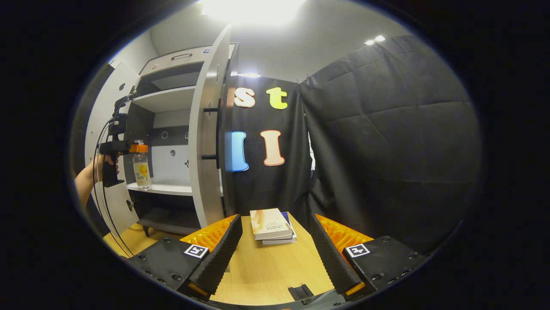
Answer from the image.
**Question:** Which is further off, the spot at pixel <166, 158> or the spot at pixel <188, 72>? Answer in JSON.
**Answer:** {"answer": "spot at pixel <166, 158>"}

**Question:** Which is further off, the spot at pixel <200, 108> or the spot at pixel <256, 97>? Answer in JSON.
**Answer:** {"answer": "spot at pixel <256, 97>"}

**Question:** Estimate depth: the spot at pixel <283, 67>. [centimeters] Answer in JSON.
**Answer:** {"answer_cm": 116.5}

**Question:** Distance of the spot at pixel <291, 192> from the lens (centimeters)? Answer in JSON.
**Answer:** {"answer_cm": 101.6}

